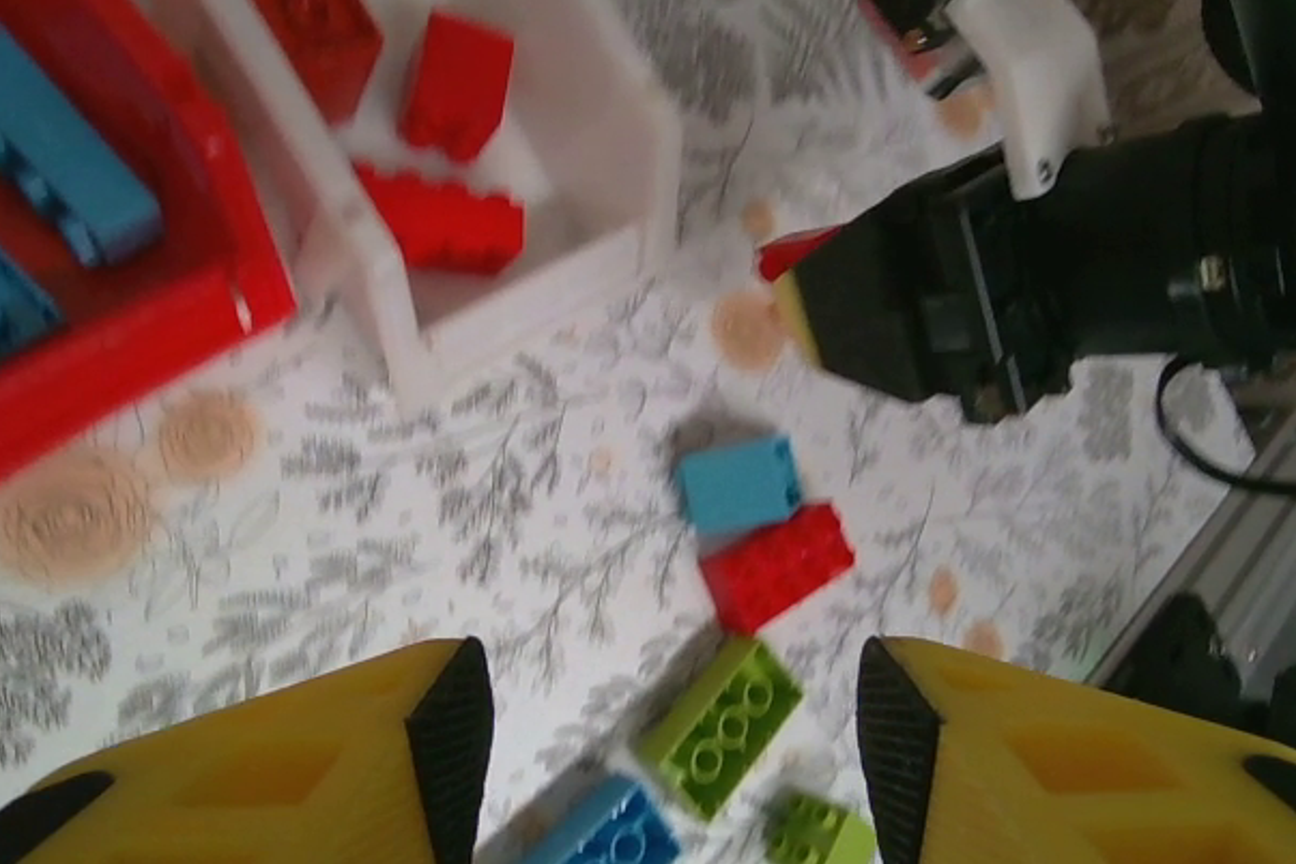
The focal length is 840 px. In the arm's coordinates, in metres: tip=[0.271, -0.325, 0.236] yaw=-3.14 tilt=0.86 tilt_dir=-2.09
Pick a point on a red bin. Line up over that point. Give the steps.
Red bin: pixel (114, 338)
Going straight down, the gripper lands at: (344, 630)
Error right in the picture: about -0.074 m
Error up in the picture: about 0.078 m
Picture right, in the arm's axes = (cos(yaw), sin(yaw)) = (cos(-3.14), sin(-3.14)) = (-1.000, -0.002)
Picture up, in the arm's axes = (-sin(yaw), cos(yaw)) = (0.002, -1.000)
Move = error right * picture right + error up * picture up = -0.074 * (-1.000, -0.002) + 0.078 * (0.002, -1.000) = (0.074, -0.078) m
Goal = tip + move = (0.271, -0.325) + (0.074, -0.078) = (0.345, -0.403) m
Length of the move = sqrt(0.074^2 + (-0.078)^2) = 0.108 m
Lined up already (within 0.02 m)? 0.108 >= 0.02, so no
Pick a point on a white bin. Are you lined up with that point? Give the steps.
White bin: pixel (609, 112)
Going straight down, the gripper lands at: (344, 630)
Error right in the picture: about 0.063 m
Error up in the picture: about 0.176 m
Picture right, in the arm's axes = (cos(yaw), sin(yaw)) = (cos(-3.14), sin(-3.14)) = (-1.000, -0.002)
Picture up, in the arm's axes = (-sin(yaw), cos(yaw)) = (0.002, -1.000)
Move = error right * picture right + error up * picture up = 0.063 * (-1.000, -0.002) + 0.176 * (0.002, -1.000) = (-0.063, -0.176) m
Goal = tip + move = (0.271, -0.325) + (-0.063, -0.176) = (0.208, -0.501) m
Length of the move = sqrt((-0.063)^2 + (-0.176)^2) = 0.187 m
Lined up (within 0.02 m)? 0.187 >= 0.02, so no
